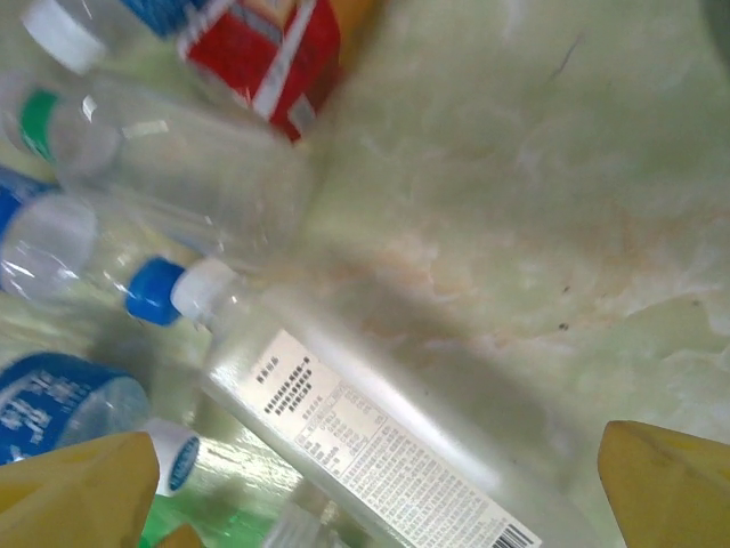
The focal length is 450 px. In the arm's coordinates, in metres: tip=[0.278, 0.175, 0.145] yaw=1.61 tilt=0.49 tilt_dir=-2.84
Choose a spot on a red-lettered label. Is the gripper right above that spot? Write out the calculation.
Red-lettered label: at (272, 50)
Going straight down, the gripper lands at: (405, 371)
Error right in the picture ~ -0.049 m
Error up in the picture ~ 0.131 m
Picture right, in the arm's axes = (cos(yaw), sin(yaw)) = (cos(1.61), sin(1.61)) = (-0.039, 0.999)
Picture up, in the arm's axes = (-sin(yaw), cos(yaw)) = (-0.999, -0.039)
Move = error right * picture right + error up * picture up = -0.049 * (-0.039, 0.999) + 0.131 * (-0.999, -0.039) = (-0.129, -0.054) m
Goal = tip + move = (0.278, 0.175) + (-0.129, -0.054) = (0.149, 0.121) m
Length of the move = sqrt((-0.129)**2 + (-0.054)**2) = 0.140 m
Lined up (within 0.02 m)? 0.140 >= 0.02, so no
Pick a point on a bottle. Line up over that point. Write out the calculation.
Bottle: at (424, 480)
Going straight down, the gripper lands at: (405, 371)
Error right in the picture ~ 0.008 m
Error up in the picture ~ -0.038 m
Picture right, in the arm's axes = (cos(yaw), sin(yaw)) = (cos(1.61), sin(1.61)) = (-0.039, 0.999)
Picture up, in the arm's axes = (-sin(yaw), cos(yaw)) = (-0.999, -0.039)
Move = error right * picture right + error up * picture up = 0.008 * (-0.039, 0.999) + (-0.038) * (-0.999, -0.039) = (0.038, 0.009) m
Goal = tip + move = (0.278, 0.175) + (0.038, 0.009) = (0.316, 0.184) m
Length of the move = sqrt(0.038**2 + 0.009**2) = 0.039 m
Already lined up (within 0.02 m)? 0.039 >= 0.02, so no
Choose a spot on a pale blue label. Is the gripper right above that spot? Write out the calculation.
Pale blue label: at (43, 387)
Going straight down, the gripper lands at: (405, 371)
Error right in the picture ~ -0.157 m
Error up in the picture ~ -0.006 m
Picture right, in the arm's axes = (cos(yaw), sin(yaw)) = (cos(1.61), sin(1.61)) = (-0.039, 0.999)
Picture up, in the arm's axes = (-sin(yaw), cos(yaw)) = (-0.999, -0.039)
Move = error right * picture right + error up * picture up = -0.157 * (-0.039, 0.999) + (-0.006) * (-0.999, -0.039) = (0.012, -0.157) m
Goal = tip + move = (0.278, 0.175) + (0.012, -0.157) = (0.290, 0.018) m
Length of the move = sqrt(0.012**2 + (-0.157)**2) = 0.157 m
Lined up (within 0.02 m)? 0.157 >= 0.02, so no
